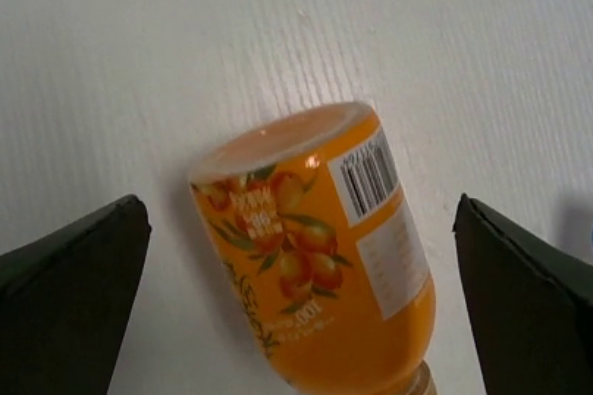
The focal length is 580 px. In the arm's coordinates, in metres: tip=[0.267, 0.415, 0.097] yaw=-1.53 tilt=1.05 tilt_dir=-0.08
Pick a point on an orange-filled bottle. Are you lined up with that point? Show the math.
Orange-filled bottle: at (322, 276)
Where the gripper would land if lowered straight down: (300, 210)
Offset right in the picture ≈ 0.007 m
Offset up in the picture ≈ -0.017 m
Picture right, in the arm's axes = (cos(yaw), sin(yaw)) = (cos(-1.53), sin(-1.53)) = (0.041, -0.999)
Picture up, in the arm's axes = (-sin(yaw), cos(yaw)) = (0.999, 0.041)
Move = offset right · picture right + offset up · picture up = 0.007 · (0.041, -0.999) + (-0.017) · (0.999, 0.041) = (-0.017, -0.008) m
Target = tip + move = (0.267, 0.415) + (-0.017, -0.008) = (0.250, 0.407) m
Distance to move = √((-0.017)² + (-0.008)²) = 0.019 m
Lined up (within 0.02 m)? 0.019 < 0.02, so yes
